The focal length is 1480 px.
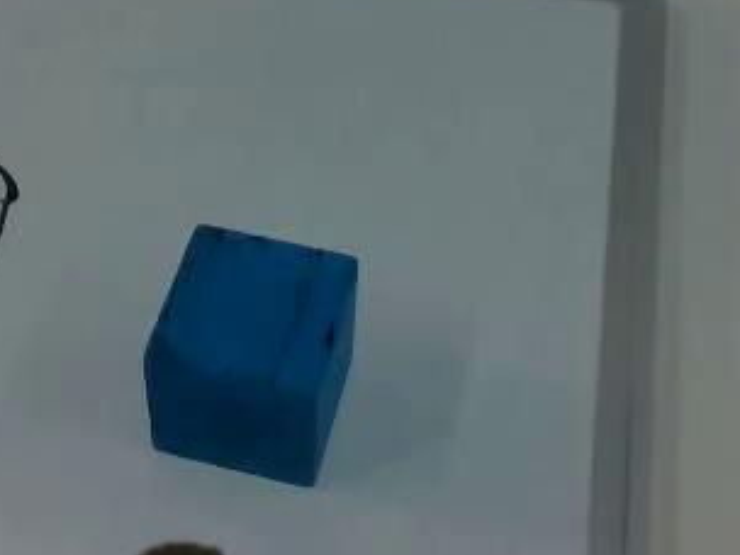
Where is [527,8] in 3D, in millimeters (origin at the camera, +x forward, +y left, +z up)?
(555, -58, 100)

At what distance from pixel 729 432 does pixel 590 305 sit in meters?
0.057

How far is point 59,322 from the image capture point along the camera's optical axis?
457 millimetres

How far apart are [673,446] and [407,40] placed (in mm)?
186

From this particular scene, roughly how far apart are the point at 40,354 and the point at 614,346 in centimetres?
17.6

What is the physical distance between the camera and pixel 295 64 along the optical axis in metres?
0.533

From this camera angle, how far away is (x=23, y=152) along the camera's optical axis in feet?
1.646

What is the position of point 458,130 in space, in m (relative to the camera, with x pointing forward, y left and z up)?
(0.515, -0.031, 0.051)

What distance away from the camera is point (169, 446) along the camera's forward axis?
0.425 meters

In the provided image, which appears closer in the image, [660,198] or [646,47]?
[660,198]

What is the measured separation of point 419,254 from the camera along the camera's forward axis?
1.573ft

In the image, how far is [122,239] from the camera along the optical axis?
47.9cm

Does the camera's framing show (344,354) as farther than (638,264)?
No

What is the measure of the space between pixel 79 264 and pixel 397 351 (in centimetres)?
10.7

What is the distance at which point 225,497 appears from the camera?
1.380 feet

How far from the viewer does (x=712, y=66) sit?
1.775ft

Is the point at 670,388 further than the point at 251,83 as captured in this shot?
No
